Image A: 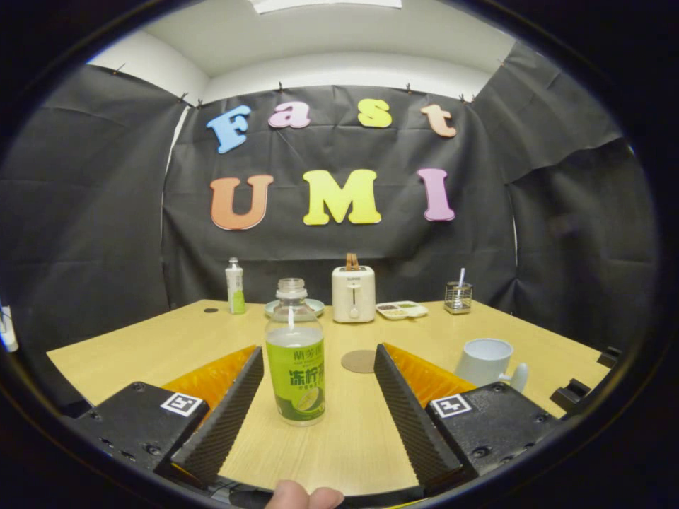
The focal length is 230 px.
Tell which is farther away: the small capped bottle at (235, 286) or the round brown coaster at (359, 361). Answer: the small capped bottle
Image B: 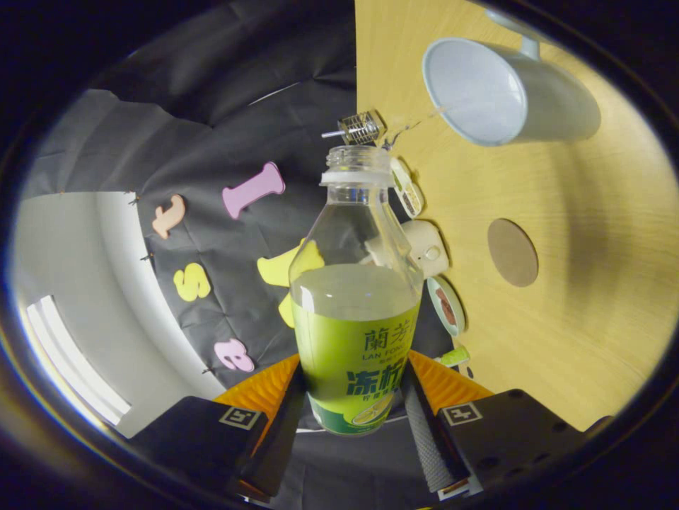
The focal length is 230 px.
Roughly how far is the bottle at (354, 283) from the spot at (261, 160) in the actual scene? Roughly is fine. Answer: 93 centimeters
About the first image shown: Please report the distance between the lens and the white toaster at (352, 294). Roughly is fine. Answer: 62 centimeters
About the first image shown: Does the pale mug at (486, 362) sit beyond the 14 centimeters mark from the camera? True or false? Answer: true
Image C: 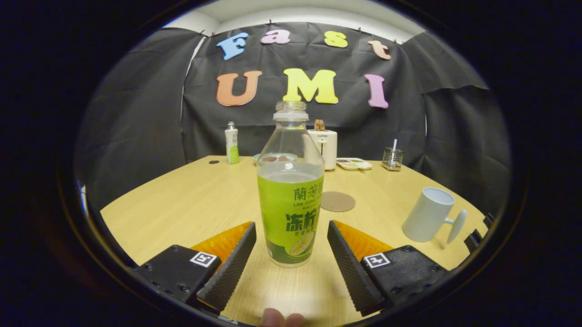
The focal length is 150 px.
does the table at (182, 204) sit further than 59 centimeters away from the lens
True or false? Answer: false
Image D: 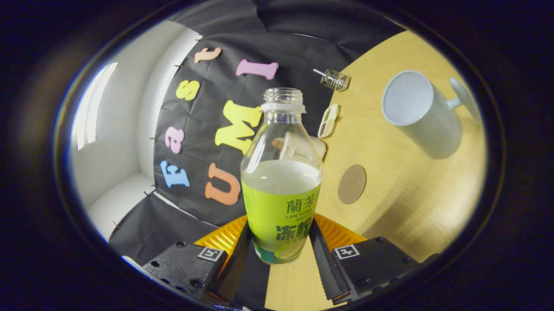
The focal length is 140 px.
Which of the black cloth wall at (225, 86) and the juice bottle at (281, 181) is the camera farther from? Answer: the black cloth wall
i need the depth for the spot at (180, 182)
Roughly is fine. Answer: 93 centimeters
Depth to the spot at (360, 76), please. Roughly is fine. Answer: 39 centimeters
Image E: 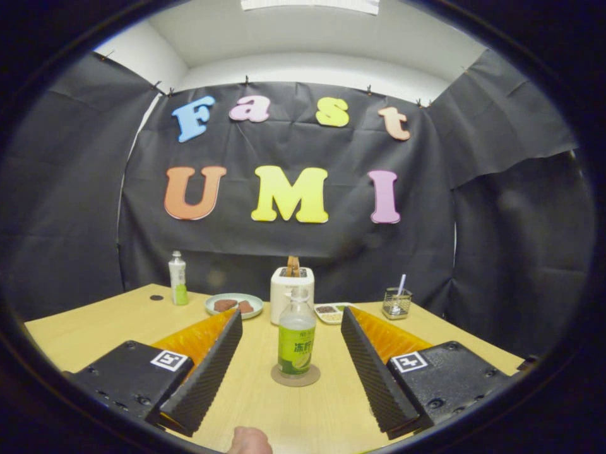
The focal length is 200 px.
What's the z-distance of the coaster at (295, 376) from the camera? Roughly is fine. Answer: 27 centimeters
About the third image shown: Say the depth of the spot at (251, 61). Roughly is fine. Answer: 71 centimeters
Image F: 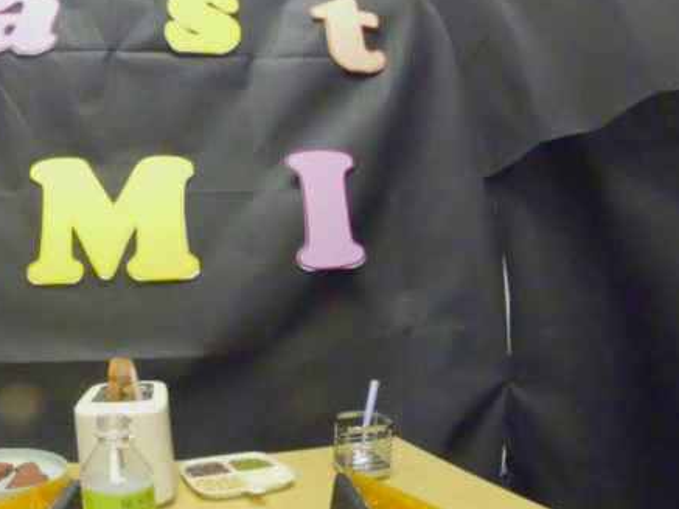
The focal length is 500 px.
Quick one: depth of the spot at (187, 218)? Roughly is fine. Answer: 98 centimeters
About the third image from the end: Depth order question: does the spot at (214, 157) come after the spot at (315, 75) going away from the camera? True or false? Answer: true
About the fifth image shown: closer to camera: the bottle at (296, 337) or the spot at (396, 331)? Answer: the spot at (396, 331)
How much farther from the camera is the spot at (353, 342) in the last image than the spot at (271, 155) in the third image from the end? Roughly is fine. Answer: 97 centimeters
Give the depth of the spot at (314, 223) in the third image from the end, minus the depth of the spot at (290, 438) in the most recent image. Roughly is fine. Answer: -85 centimeters
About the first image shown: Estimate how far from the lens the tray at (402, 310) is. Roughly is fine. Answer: 67 centimeters
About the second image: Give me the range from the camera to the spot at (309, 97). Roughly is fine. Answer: 71 centimeters
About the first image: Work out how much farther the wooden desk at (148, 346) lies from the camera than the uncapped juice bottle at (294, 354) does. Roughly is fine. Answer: 14 centimeters
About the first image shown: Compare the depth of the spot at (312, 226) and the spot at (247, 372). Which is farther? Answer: the spot at (312, 226)
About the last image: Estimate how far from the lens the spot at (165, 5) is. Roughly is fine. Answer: 102 centimeters
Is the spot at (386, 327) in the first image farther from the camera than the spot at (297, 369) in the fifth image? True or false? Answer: true
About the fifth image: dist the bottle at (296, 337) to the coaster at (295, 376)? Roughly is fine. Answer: 12 centimeters
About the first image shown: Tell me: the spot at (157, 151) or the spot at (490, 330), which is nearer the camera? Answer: the spot at (490, 330)
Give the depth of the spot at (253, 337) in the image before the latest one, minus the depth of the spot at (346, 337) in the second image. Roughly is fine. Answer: 34 centimeters
